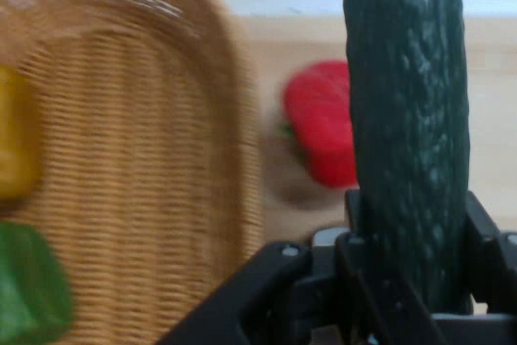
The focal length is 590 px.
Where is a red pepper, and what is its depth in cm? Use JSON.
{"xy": [316, 99], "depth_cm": 35.1}
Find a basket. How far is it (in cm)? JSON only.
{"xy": [131, 52], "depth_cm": 42.7}
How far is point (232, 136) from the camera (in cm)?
36.9
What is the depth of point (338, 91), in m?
0.349
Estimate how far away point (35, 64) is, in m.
0.430
